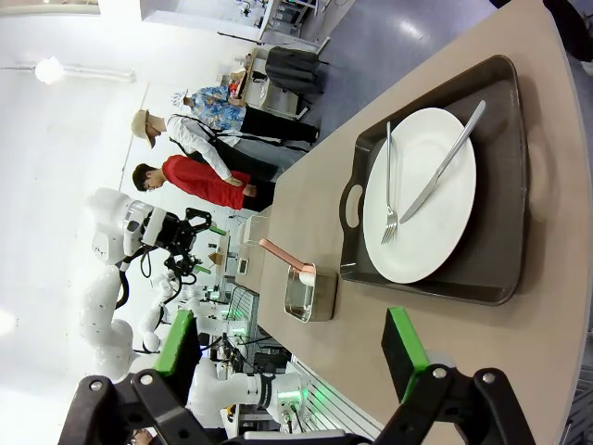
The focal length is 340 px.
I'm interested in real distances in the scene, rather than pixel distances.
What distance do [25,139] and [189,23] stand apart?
8.739ft

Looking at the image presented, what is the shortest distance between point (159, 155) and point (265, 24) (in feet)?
6.943

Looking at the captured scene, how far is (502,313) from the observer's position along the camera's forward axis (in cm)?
30.7

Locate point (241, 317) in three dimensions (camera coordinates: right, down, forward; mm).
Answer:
(-416, 658, 2402)

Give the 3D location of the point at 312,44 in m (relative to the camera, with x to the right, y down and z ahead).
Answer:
(0.199, -2.455, 4.058)

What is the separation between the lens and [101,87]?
12.033 ft

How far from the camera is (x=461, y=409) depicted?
8.5cm

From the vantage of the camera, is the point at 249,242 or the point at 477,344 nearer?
the point at 477,344

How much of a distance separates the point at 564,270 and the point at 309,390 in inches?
38.54

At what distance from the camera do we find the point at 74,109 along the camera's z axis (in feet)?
11.674

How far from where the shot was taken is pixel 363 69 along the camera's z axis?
2.773 meters

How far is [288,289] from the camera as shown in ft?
2.720

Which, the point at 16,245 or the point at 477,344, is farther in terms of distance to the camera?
the point at 16,245

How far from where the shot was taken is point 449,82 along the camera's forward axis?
401 millimetres

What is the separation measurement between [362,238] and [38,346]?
490.2 cm

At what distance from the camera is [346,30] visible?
3351 mm

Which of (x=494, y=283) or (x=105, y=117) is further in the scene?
(x=105, y=117)
